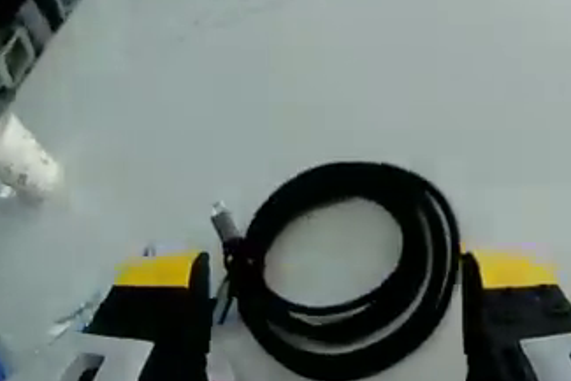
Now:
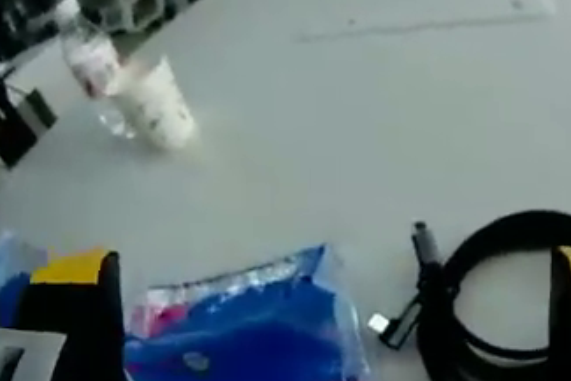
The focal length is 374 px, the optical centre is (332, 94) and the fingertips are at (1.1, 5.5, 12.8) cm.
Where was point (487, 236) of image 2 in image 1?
[280, 201]
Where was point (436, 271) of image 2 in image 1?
[237, 245]
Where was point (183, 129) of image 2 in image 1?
[48, 174]
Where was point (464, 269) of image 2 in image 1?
[270, 237]
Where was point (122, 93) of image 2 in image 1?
out of view
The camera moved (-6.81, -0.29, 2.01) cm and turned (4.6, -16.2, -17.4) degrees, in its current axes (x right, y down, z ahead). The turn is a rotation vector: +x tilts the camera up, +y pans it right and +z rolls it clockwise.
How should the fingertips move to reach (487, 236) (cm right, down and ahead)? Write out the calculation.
Same point in image 1: (280, 201)
Lens distortion: too large to triangulate
Depth: about 16.2 cm
Right of the camera: about 7.6 cm
Down from the camera: about 6.9 cm
Offset = (right, down, depth) - fingertips = (7.6, 6.9, 16.2) - (1.1, 5.5, 12.8) = (6.5, 1.4, 3.4) cm
Would closing now pinch that exact spot? no
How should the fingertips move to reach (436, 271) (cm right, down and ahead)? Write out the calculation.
Same point in image 1: (237, 245)
Lens distortion: too large to triangulate
Depth: about 15.0 cm
Right of the camera: about 4.7 cm
Down from the camera: about 8.0 cm
Offset = (right, down, depth) - fingertips = (4.7, 8.0, 15.0) - (1.1, 5.5, 12.8) = (3.6, 2.5, 2.2) cm
Would closing now pinch that exact spot? no
